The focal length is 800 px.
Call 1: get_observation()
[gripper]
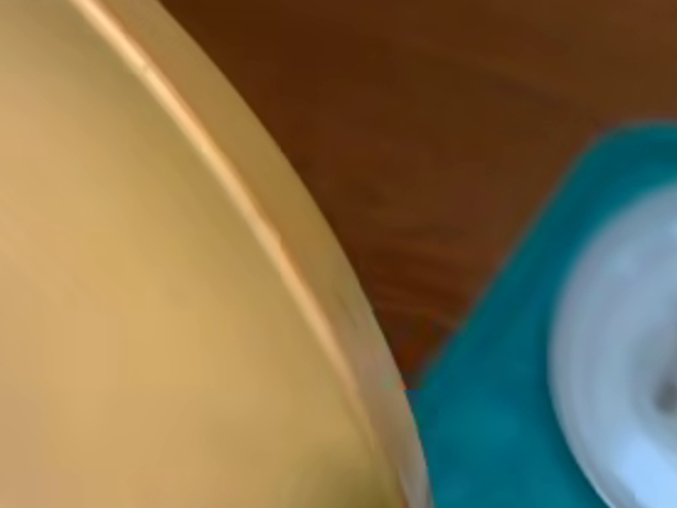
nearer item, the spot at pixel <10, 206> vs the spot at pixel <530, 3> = spot at pixel <10, 206>
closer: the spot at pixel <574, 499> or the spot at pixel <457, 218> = spot at pixel <574, 499>
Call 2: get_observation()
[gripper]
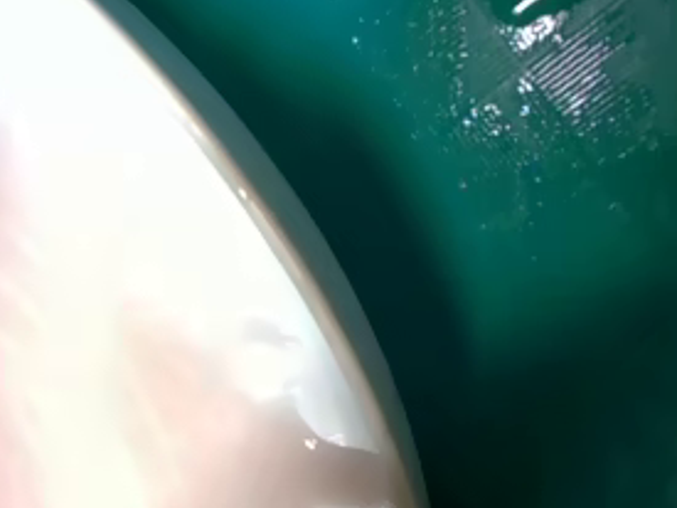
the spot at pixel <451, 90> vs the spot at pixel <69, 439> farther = spot at pixel <69, 439>
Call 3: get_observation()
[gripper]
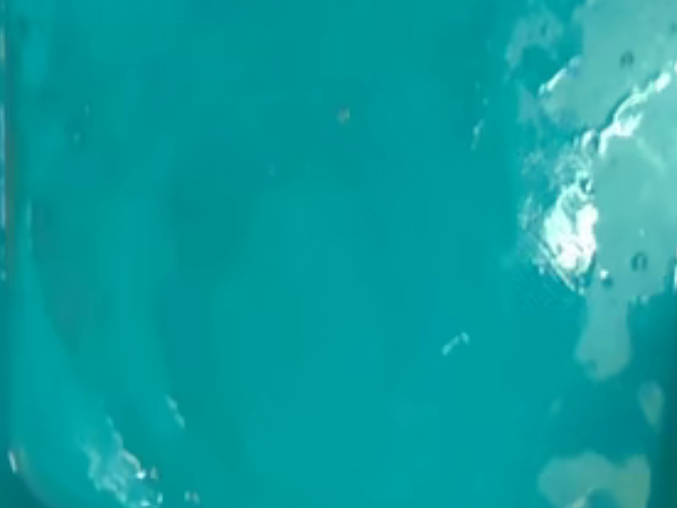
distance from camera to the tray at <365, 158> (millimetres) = 262
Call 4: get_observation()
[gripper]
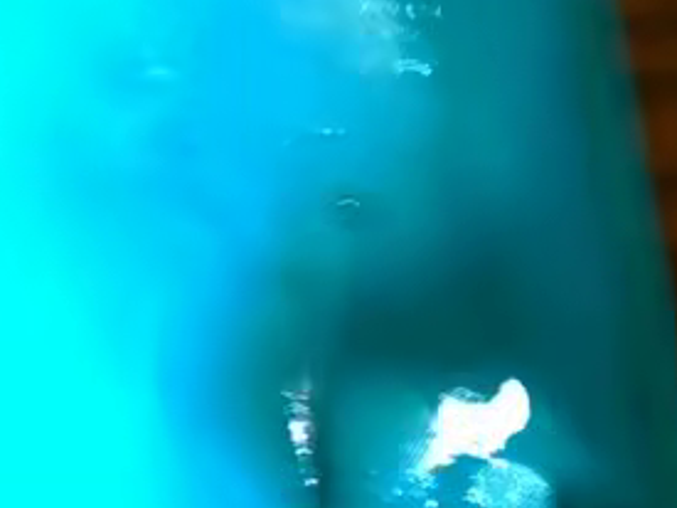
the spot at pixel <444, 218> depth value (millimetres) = 75
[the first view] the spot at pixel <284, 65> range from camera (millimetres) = 448
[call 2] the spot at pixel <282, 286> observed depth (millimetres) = 89
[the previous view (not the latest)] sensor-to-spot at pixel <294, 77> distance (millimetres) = 272
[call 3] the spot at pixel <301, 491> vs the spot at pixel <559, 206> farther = spot at pixel <301, 491>
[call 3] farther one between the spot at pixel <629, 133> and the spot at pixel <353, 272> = spot at pixel <353, 272>
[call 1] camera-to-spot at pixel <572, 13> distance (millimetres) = 436
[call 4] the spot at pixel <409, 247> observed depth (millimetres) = 77
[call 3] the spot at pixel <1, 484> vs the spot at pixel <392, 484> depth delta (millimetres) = 91
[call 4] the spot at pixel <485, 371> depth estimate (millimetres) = 80
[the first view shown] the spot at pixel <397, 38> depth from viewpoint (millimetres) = 445
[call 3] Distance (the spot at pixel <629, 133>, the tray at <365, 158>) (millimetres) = 85
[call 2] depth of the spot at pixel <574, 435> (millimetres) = 86
